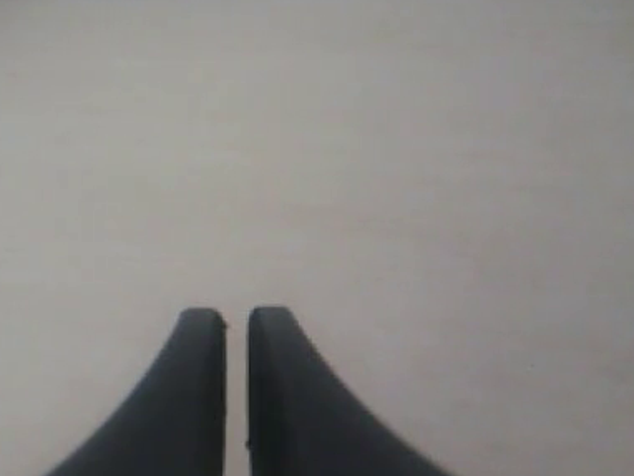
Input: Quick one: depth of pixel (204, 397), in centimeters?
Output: Around 8.8 centimeters.
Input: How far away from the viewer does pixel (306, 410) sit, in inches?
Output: It's roughly 3.3 inches from the lens.
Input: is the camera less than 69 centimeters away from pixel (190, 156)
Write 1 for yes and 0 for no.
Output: 1
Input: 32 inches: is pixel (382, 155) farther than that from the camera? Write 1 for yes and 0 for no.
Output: 0
